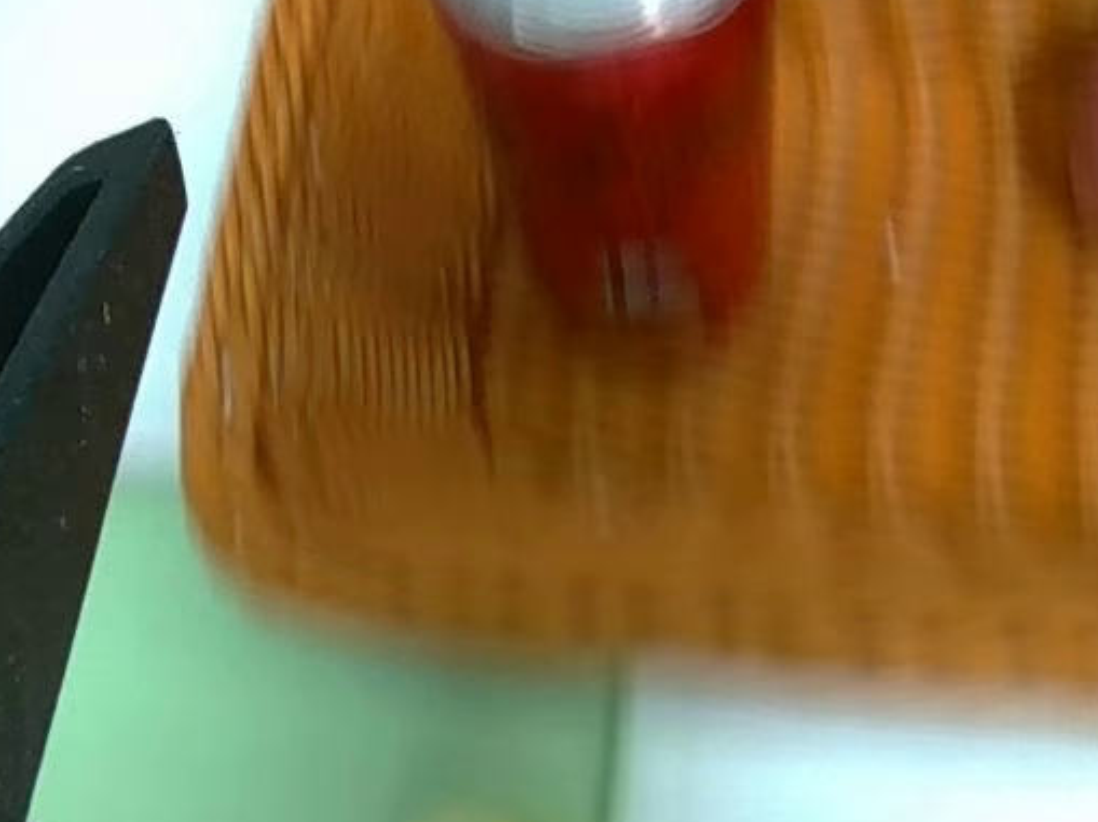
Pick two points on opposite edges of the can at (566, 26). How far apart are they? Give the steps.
Physical span ≈ 5.7 cm
Edge pixels: (445, 26), (771, 26)
Span in pixels = 771 − 445 = 326 px
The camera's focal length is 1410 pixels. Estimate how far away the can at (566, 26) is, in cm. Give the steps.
Depth = focal length × physical span ÷ span in pixels = 1410 × 5.7 ÷ 326 = 24.7 cm
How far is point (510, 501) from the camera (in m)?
0.304
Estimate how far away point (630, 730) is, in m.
0.325
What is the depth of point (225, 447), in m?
0.269
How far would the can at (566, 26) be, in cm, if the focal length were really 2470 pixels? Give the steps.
Depth = focal length × physical span ÷ span in pixels = 2470 × 5.7 ÷ 326 = 43.2 cm
